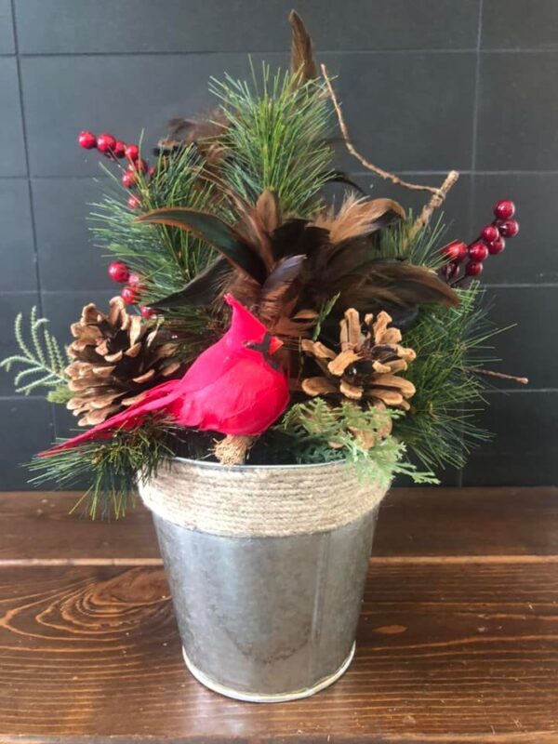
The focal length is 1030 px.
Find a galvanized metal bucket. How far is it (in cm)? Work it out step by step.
Pixel: (264, 572)
Edges: (236, 466), (294, 698)
Size in pixels = sqrt((294 - 236)^2 + (698 - 466)^2) = 239 px
Real size ≈ 13.8 cm
Distance from the camera = focal length * real size / size in pixels = 1030 * 13.8 / 239 = 59.5 cm
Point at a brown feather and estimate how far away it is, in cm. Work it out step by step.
Pixel: (359, 218)
Edges: (316, 226), (402, 207)
Size in pixels = sqrt((402 - 316)^2 + (226 - 207)^2) = 88 px
Real size ≈ 4.8 cm
Distance from the camera = focal length * real size / size in pixels = 1030 * 4.8 / 88 = 56.2 cm
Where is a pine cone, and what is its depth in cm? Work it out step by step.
Pixel: (114, 362)
Edges: (78, 423), (140, 317)
Size in pixels = sqrt((140 - 78)^2 + (423 - 317)^2) = 123 px
Real size ≈ 6.7 cm
Distance from the camera = focal length * real size / size in pixels = 1030 * 6.7 / 123 = 56.1 cm
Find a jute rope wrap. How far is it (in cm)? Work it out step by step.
Pixel: (259, 498)
Edges: (141, 497), (381, 498)
Size in pixels = sqrt((381 - 141)^2 + (498 - 497)^2) = 240 px
Real size ≈ 13.2 cm
Distance from the camera = focal length * real size / size in pixels = 1030 * 13.2 / 240 = 56.6 cm
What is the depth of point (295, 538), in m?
0.573
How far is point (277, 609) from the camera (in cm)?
58.8
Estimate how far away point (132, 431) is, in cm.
55.0
